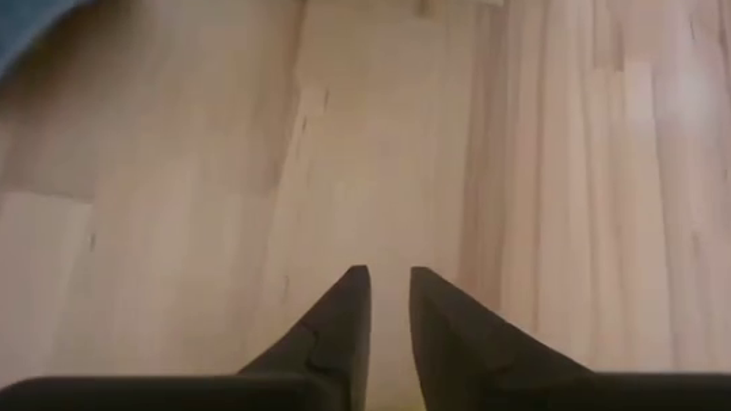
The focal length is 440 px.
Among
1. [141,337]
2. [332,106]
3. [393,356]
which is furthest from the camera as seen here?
[332,106]

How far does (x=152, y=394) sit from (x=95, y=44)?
0.907ft

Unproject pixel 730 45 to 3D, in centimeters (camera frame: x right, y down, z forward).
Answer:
(29.0, -12.7, 35.7)

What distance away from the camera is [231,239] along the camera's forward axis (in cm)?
23.8

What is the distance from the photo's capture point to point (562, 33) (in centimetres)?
32.2

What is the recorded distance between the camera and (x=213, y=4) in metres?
0.27

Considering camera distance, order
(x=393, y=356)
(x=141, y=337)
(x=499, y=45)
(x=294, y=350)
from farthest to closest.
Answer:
(x=499, y=45), (x=393, y=356), (x=141, y=337), (x=294, y=350)

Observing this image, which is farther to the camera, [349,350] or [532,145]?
[532,145]

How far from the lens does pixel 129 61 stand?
24.9cm

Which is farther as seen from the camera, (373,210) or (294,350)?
(373,210)

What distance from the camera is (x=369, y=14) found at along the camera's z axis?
11.47 inches

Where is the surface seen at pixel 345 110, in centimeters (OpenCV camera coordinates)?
(-1.3, -5.8, 27.1)

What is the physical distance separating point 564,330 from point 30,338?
0.29 m

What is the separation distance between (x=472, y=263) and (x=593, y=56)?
18.5 centimetres

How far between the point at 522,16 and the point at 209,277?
0.28 meters

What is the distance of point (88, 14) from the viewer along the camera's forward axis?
251 mm

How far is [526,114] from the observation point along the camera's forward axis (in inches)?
11.77

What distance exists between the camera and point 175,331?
0.727 ft

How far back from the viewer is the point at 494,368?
0.204ft

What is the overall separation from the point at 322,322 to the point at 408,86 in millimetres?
234

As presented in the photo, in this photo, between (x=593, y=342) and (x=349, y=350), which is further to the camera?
(x=593, y=342)

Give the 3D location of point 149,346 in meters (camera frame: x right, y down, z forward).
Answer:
(-0.109, 0.071, 0.217)

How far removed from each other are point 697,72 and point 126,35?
0.40 meters
